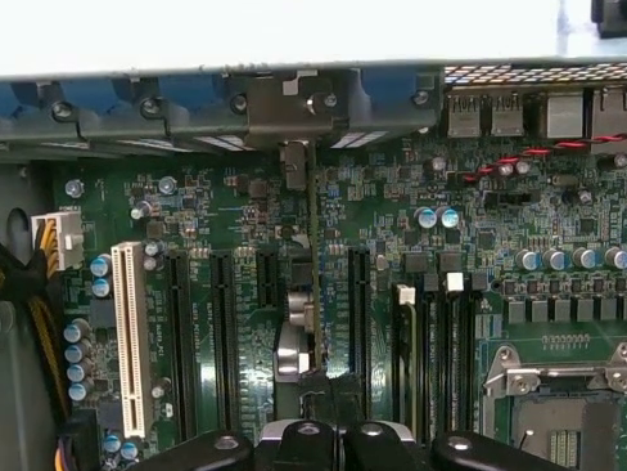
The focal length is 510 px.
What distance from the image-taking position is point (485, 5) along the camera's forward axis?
0.239ft

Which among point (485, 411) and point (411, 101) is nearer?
point (411, 101)

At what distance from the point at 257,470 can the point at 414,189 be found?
6.05 inches

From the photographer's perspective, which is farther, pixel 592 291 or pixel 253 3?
pixel 592 291

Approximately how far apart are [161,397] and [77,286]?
0.063 metres

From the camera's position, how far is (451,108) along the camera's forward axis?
0.206m

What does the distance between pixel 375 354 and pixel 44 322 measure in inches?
5.75

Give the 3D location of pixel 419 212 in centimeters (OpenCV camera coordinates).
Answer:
(4.7, -1.0, 22.5)

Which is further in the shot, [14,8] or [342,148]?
[342,148]

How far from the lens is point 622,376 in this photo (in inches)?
9.26

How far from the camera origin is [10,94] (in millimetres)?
100

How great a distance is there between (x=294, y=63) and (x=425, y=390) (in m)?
0.196

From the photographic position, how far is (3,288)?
0.162m

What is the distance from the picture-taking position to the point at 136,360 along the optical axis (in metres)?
0.221

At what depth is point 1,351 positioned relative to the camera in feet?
0.639

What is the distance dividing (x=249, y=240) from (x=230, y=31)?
158 mm

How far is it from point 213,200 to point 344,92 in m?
0.124

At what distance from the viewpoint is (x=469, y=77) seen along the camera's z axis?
174 millimetres

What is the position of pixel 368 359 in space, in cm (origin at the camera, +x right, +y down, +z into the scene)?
(2.5, 5.6, 23.2)

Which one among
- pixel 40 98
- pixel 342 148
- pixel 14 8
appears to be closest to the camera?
pixel 14 8

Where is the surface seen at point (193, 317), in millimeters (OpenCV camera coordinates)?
(-55, 37, 230)

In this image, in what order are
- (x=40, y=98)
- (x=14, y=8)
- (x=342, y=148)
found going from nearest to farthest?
1. (x=14, y=8)
2. (x=40, y=98)
3. (x=342, y=148)

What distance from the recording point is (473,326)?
0.761 feet
